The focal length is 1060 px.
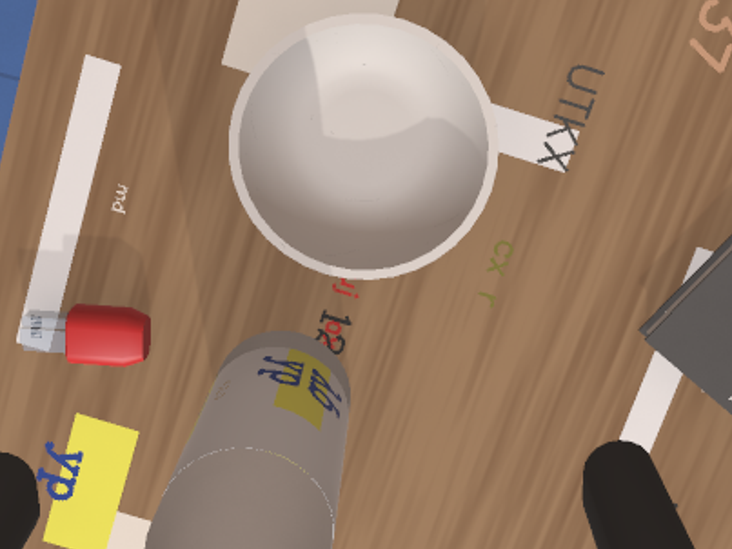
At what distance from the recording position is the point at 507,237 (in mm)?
339

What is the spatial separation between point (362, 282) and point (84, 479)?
0.393 feet

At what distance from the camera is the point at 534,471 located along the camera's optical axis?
363 mm

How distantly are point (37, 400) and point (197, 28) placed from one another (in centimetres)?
13.8

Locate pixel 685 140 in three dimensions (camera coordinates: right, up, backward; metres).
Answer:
(0.100, 0.042, -0.327)

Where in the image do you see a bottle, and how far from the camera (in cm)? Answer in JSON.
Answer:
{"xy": [251, 500], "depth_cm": 25.2}

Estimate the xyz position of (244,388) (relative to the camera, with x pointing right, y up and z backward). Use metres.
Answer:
(-0.035, -0.033, -0.308)

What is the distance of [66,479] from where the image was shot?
37.0cm

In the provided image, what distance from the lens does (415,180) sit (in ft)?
1.082

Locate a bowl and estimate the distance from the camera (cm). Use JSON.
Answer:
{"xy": [364, 146], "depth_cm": 32.7}

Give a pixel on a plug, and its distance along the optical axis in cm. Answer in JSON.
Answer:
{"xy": [89, 333], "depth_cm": 33.9}

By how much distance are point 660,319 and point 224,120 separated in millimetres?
154

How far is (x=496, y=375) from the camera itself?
1.158 ft

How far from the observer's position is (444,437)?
1.182 feet

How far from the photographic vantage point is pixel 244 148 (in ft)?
1.024

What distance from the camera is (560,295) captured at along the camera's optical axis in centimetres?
34.4
